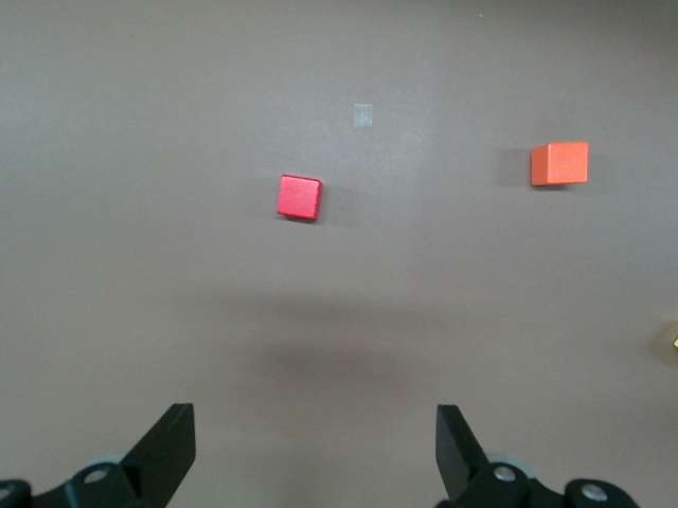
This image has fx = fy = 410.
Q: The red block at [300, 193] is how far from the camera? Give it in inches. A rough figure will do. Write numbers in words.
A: Twenty inches.
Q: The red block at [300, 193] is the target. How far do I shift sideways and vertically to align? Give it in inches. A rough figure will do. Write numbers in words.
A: Two inches left / four inches up.
